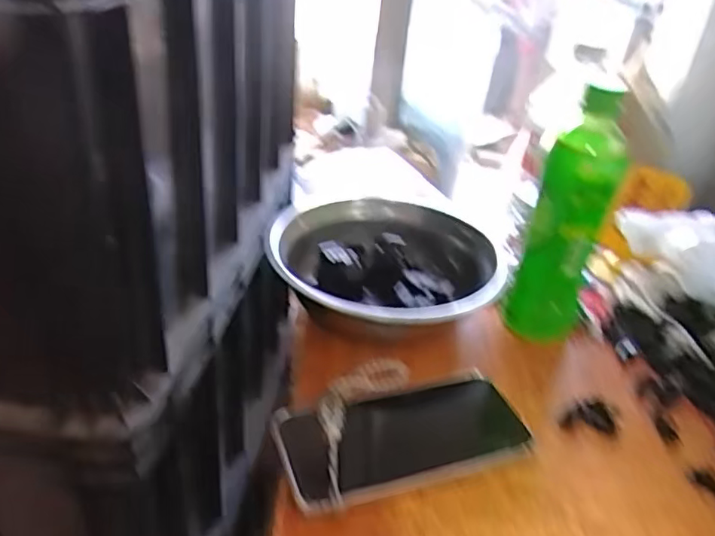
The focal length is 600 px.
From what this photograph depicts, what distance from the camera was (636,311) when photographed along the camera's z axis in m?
0.543

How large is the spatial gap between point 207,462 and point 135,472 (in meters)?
0.293

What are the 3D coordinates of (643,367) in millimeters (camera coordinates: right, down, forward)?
(231, 81, 485)

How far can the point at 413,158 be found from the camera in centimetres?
112.5

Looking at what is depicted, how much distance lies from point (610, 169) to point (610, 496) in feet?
0.738

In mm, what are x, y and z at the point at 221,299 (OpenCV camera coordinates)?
(-133, 30, 582)

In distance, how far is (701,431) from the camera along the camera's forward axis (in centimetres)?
43.1

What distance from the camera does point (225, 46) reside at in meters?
0.508

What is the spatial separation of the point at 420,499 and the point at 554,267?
0.216m

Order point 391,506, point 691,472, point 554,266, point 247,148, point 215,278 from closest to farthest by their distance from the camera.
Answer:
point 391,506, point 691,472, point 554,266, point 215,278, point 247,148

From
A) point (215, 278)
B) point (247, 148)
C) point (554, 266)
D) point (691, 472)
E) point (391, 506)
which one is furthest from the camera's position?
point (247, 148)

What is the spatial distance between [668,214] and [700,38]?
3.525 feet

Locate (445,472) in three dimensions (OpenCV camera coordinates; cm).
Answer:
(5.6, 13.0, 38.1)

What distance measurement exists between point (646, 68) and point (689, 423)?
1.263 m

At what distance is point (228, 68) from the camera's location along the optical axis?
21.36 inches

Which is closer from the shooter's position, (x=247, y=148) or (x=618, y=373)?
(x=618, y=373)

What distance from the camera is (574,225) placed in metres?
0.457

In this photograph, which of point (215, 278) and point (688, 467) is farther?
point (215, 278)

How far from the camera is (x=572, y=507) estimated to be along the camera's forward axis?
14.71 inches

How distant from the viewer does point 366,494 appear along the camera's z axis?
0.360 meters

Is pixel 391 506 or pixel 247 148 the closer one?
pixel 391 506

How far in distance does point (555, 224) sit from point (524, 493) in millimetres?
199

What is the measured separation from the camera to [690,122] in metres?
1.456
